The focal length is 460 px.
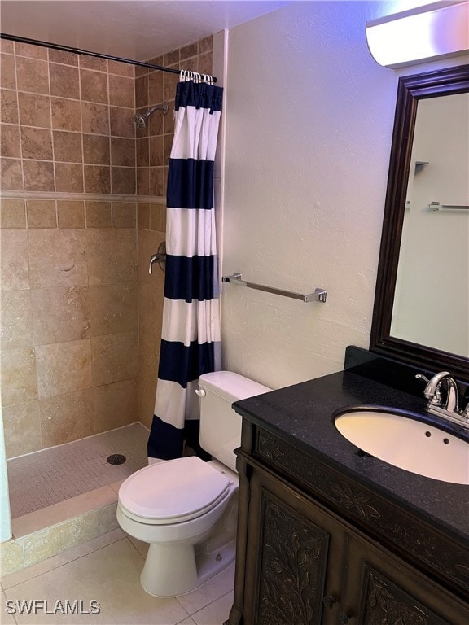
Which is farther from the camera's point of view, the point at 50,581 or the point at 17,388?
the point at 17,388

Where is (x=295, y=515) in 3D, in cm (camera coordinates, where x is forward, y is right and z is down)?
(126, 17, 55)

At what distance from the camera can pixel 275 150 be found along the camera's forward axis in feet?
5.97

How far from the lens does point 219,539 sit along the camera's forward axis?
2.04 metres

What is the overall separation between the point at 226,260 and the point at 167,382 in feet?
2.14

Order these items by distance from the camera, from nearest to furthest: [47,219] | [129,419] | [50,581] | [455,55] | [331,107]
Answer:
[455,55]
[331,107]
[50,581]
[47,219]
[129,419]

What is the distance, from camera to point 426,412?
1.34 meters

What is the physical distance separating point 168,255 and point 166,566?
4.24ft

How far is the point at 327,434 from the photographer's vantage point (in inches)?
47.1

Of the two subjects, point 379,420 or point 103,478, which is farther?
point 103,478

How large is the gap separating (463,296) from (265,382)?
927mm

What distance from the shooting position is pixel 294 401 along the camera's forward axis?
1.38 meters

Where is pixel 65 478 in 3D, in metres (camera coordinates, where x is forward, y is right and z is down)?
(2.45, -0.90, 0.89)

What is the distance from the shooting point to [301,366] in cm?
183

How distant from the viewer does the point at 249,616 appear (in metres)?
1.50

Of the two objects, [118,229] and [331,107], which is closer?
[331,107]

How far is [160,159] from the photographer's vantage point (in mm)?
2451

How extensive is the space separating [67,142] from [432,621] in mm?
2487

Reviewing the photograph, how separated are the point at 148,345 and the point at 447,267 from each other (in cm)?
189

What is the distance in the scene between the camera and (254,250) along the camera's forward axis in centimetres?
199

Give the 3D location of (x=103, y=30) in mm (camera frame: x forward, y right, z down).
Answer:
(1973, -559, -1207)

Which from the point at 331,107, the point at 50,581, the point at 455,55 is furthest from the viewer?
the point at 50,581

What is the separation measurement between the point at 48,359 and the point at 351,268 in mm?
1816
